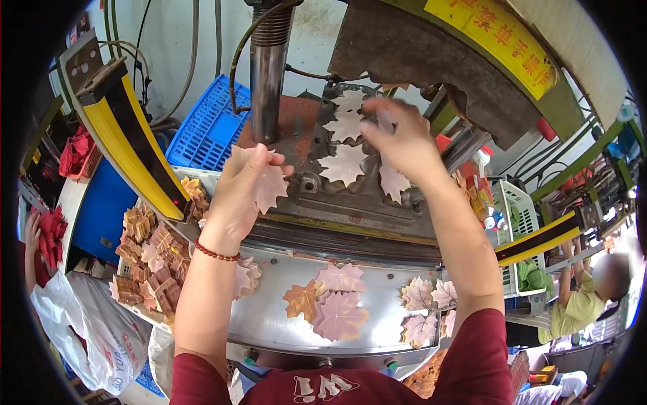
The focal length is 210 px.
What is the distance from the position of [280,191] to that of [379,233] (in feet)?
0.626

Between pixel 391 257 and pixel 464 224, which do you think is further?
pixel 391 257

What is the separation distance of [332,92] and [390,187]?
0.248 m

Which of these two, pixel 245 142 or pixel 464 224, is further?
pixel 245 142

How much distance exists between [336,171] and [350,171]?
0.021 m

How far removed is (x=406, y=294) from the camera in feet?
1.347

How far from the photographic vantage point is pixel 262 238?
0.355 meters

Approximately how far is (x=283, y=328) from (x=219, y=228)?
24.3 cm

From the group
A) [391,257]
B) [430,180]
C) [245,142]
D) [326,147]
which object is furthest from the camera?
[391,257]

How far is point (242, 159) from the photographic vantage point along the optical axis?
0.777 ft

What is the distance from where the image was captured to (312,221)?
34.0 cm

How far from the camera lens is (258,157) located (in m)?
0.214

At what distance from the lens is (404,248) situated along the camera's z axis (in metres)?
0.405

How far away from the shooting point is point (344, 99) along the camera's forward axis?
0.398m

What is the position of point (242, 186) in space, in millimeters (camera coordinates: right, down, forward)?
(-102, -23, 213)

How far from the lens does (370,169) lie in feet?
0.968

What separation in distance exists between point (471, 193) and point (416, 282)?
1.027ft

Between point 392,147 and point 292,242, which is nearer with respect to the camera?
point 392,147

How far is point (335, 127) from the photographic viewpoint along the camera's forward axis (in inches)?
13.97

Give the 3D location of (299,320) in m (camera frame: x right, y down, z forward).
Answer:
(-0.068, 0.215, 0.348)

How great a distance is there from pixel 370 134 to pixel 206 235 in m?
0.232

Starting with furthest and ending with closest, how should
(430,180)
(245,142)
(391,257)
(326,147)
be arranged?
(391,257) > (245,142) > (326,147) > (430,180)

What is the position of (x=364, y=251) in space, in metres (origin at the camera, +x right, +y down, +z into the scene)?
(0.055, 0.084, 0.389)
